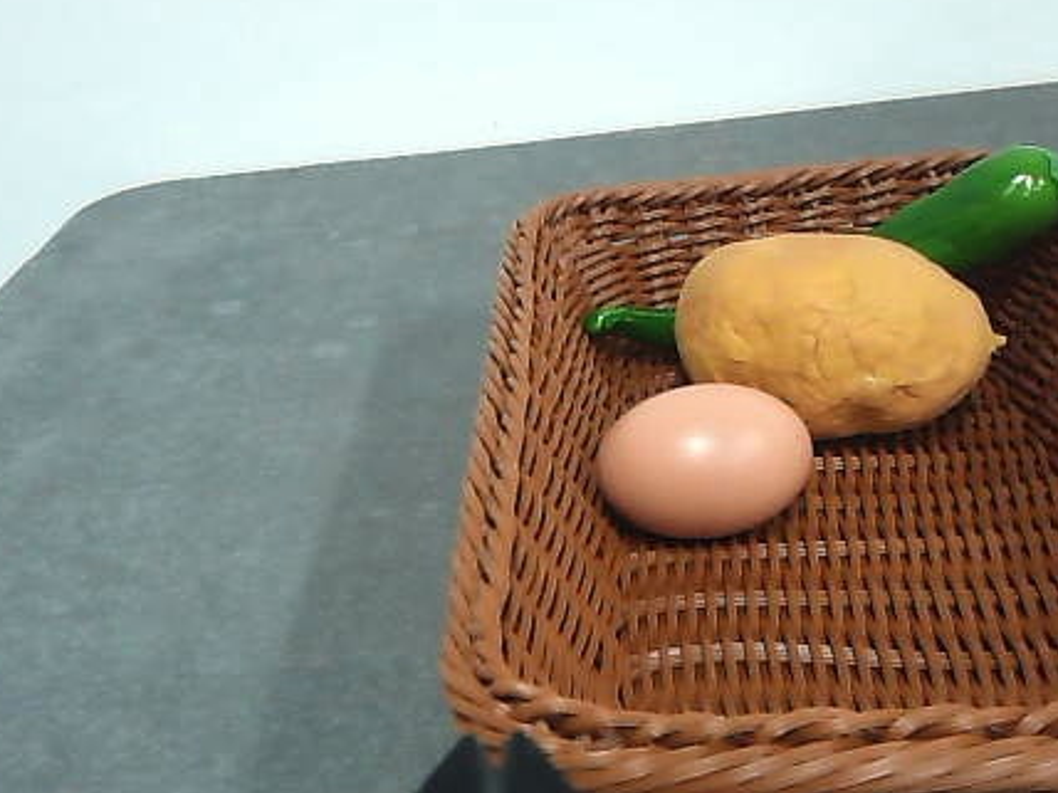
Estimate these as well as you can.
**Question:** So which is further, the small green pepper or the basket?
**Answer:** The small green pepper.

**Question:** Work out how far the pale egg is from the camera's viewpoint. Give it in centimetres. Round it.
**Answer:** 30 centimeters.

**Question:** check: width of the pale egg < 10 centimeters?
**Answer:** Yes.

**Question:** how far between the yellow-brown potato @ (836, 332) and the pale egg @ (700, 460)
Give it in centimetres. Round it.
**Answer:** 6 centimeters.

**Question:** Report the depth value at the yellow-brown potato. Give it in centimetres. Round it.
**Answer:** 32 centimeters.

